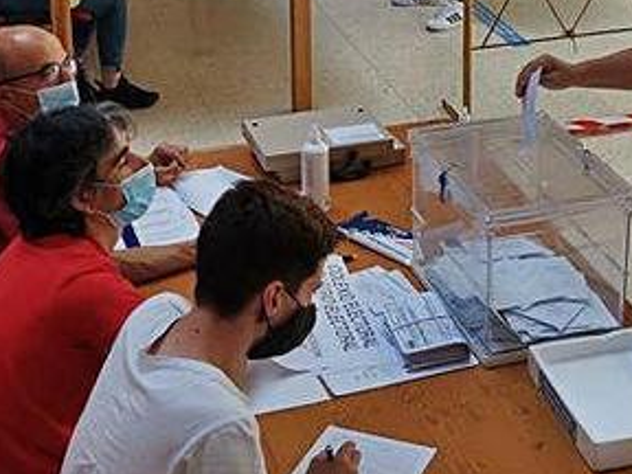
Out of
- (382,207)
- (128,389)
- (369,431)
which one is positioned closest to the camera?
(128,389)

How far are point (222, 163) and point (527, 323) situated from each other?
1117 millimetres

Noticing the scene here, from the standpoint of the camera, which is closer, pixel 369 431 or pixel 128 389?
pixel 128 389

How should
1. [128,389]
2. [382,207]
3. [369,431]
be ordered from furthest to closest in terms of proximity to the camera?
[382,207] > [369,431] > [128,389]

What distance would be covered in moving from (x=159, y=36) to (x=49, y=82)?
3.45m

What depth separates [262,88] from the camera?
6.09 metres

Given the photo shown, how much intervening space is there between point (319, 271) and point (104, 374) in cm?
37

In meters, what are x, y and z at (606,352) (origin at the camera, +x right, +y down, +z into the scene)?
(0.55, 0.22, 2.63)

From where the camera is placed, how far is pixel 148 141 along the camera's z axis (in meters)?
5.58

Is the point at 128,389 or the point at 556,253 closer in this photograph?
the point at 128,389

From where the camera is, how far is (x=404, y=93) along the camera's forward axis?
235 inches

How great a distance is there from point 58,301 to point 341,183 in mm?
1044

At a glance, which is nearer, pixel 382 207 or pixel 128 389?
pixel 128 389

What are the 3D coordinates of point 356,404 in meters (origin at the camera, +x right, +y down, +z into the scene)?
(0.08, 0.31, 2.59)

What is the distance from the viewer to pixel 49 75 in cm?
336

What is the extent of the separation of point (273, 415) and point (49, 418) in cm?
41

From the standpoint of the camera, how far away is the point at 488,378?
2.63 m

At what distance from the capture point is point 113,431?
2114 millimetres

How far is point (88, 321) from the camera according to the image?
254 cm

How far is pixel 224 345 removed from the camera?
2133mm

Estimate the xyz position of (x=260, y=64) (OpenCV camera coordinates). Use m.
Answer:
(-0.25, -0.79, 6.36)

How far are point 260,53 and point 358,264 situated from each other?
3.59 meters

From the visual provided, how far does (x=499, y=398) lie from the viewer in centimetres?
258
